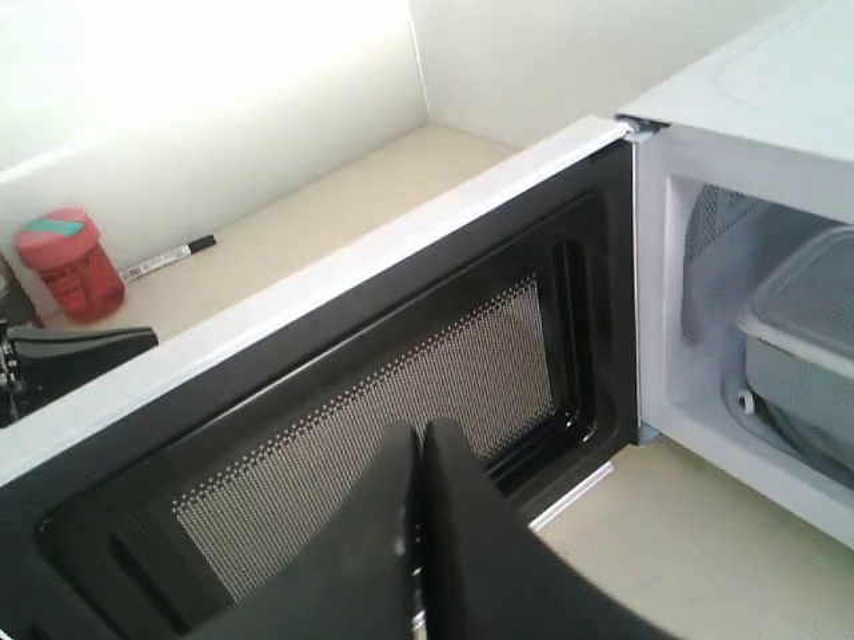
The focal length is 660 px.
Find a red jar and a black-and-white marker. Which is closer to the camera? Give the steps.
Red jar: pixel (62, 260), depth ≈ 76.1 cm
Black-and-white marker: pixel (167, 258), depth ≈ 90.6 cm
Comparison: 76.1 < 90.6
Closer to the camera: red jar
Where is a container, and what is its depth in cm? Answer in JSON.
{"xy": [801, 334], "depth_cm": 38.5}
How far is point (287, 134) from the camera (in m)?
0.93
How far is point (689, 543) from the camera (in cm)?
43.4
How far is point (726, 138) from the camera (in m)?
0.31
